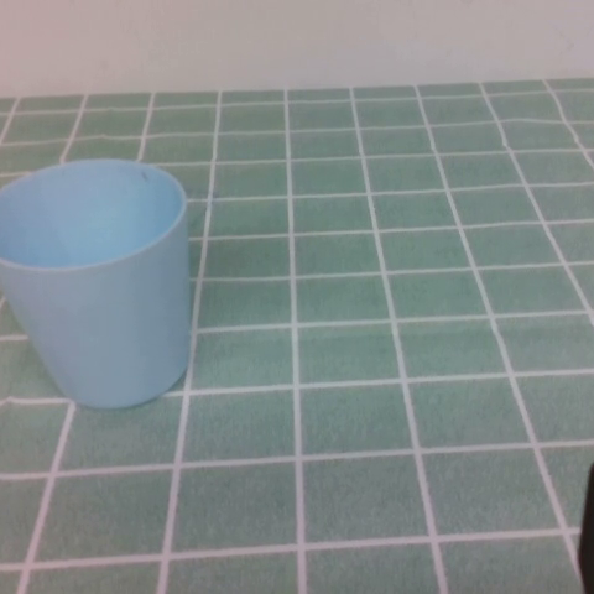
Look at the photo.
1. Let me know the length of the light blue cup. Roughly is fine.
4 inches
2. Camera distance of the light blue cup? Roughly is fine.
13 inches
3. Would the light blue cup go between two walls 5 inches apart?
Yes
